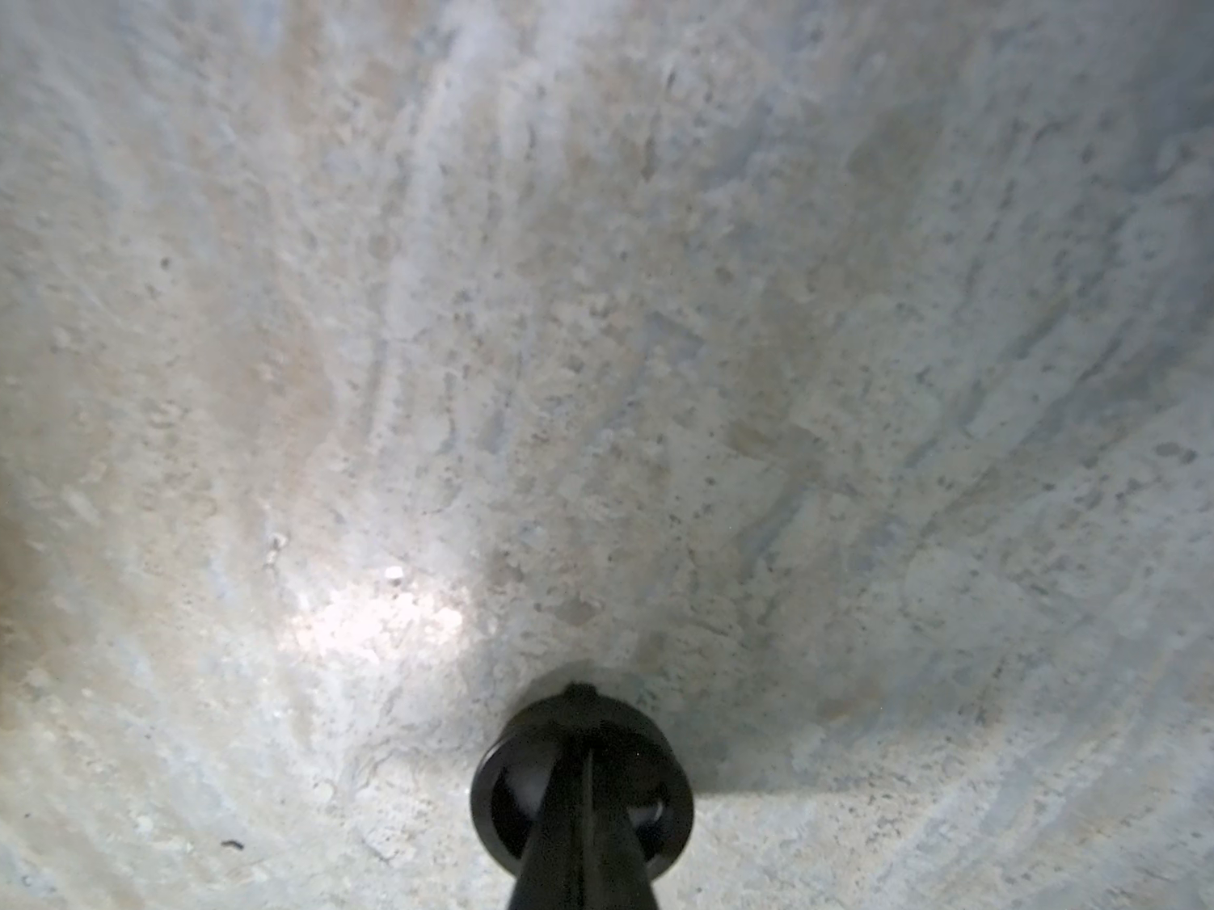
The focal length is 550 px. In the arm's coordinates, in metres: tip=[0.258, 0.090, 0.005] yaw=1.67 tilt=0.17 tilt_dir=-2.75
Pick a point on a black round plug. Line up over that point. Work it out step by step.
Black round plug: at (503, 798)
Spot straight below the gripper: (574, 773)
Offset right in the picture: about -0.012 m
Offset up in the picture: about -0.002 m
Picture right, in the arm's axes = (cos(yaw), sin(yaw)) = (cos(1.67), sin(1.67)) = (-0.099, 0.995)
Picture up, in the arm's axes = (-sin(yaw), cos(yaw)) = (-0.995, -0.099)
Move = offset right * picture right + offset up * picture up = -0.012 * (-0.099, 0.995) + (-0.002) * (-0.995, -0.099) = (0.003, -0.012) m
Target = tip + move = (0.258, 0.090) + (0.003, -0.012) = (0.261, 0.078) m
Distance to move = sqrt(0.003^2 + (-0.012)^2) = 0.012 m
Lined up before the move (within 0.02 m)? 0.012 < 0.02, so yes
